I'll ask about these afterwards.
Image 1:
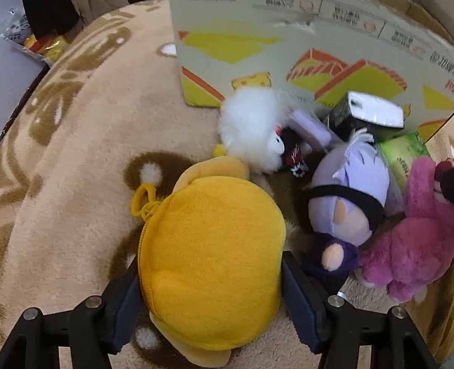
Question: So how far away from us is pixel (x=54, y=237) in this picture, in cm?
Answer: 14 cm

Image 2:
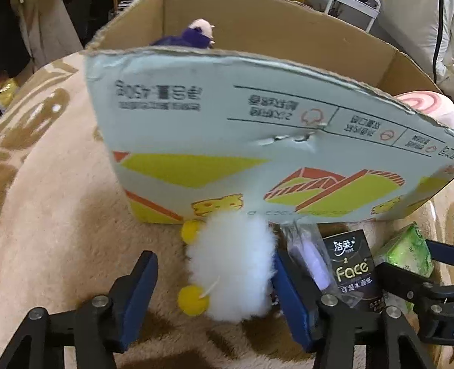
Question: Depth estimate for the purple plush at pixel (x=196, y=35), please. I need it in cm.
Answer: 9 cm

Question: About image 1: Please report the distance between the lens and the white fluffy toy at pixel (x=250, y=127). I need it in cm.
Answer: 13 cm

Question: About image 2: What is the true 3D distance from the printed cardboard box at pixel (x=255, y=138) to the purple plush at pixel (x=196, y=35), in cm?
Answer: 5 cm

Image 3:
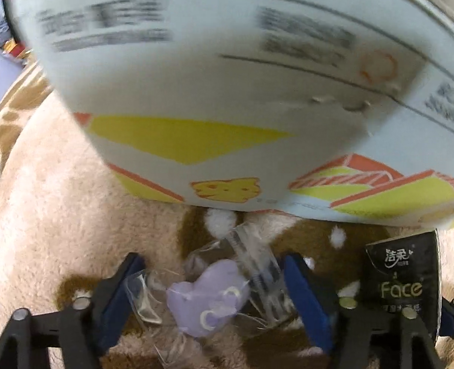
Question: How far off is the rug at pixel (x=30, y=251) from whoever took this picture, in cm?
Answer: 10 cm

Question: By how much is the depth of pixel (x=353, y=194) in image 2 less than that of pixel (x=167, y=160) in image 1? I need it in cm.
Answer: 4 cm

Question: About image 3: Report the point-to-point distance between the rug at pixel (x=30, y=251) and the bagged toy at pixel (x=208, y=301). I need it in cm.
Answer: 11 cm

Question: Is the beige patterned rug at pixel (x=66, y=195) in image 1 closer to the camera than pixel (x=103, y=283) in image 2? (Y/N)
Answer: N

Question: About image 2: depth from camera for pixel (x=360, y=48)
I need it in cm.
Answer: 17 cm

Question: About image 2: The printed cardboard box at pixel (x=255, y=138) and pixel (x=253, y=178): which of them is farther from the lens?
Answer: pixel (x=253, y=178)

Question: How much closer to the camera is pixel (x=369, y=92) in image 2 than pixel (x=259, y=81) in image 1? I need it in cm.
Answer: 9 cm

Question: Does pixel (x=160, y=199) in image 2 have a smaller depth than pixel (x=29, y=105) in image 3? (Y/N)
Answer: Y

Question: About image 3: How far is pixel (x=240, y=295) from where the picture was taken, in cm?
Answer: 9 cm

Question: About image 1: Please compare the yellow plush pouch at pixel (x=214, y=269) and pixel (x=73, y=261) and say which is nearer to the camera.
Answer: the yellow plush pouch at pixel (x=214, y=269)

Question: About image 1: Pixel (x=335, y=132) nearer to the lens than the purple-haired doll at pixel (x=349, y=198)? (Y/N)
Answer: N

